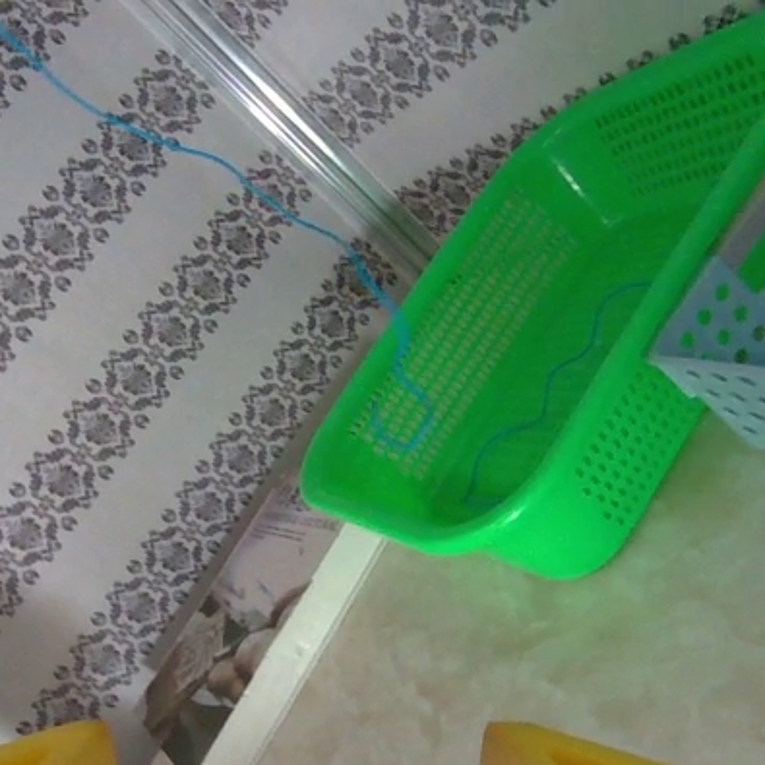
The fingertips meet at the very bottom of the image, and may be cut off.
From the fingertips, the distance to the green perforated plastic basket located at (547, 533) comes to 12.3 inches.
